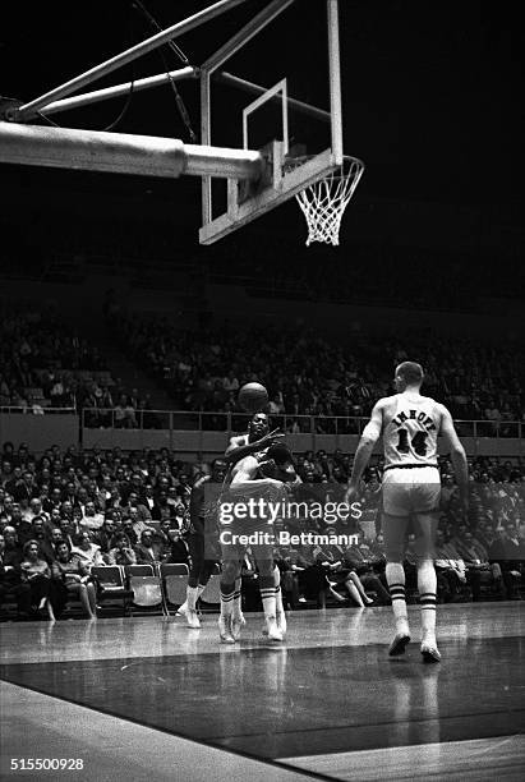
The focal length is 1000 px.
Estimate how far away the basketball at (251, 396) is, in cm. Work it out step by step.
Endpoints: (253, 382), (253, 414)
Real size ~ 26.3 cm
Size in the image = 414 - 382 = 32 px
Distance = focal length * real size / size in the image = 1000 * 26.3 / 32 = 821.9 cm
